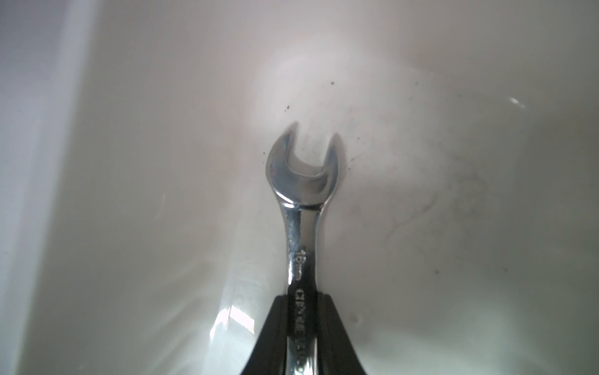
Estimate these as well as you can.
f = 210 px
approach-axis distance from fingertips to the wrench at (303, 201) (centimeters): 1.8
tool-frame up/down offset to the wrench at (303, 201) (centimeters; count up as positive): 4.1
